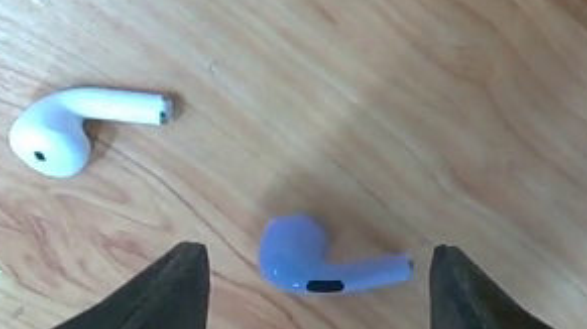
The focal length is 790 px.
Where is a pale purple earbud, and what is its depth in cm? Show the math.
Position in the image: (291, 263)
Edge pixels: (263, 239), (379, 286)
Size in the image = sqrt((379 - 263)^2 + (286 - 239)^2) = 125 px
True size ≈ 2.7 cm
Distance from the camera = focal length * true size / size in the image = 790 * 2.7 / 125 = 17.1 cm
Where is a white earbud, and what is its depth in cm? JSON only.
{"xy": [49, 138], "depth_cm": 15.5}
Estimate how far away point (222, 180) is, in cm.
16.9
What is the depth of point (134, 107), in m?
0.159
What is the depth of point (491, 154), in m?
0.165
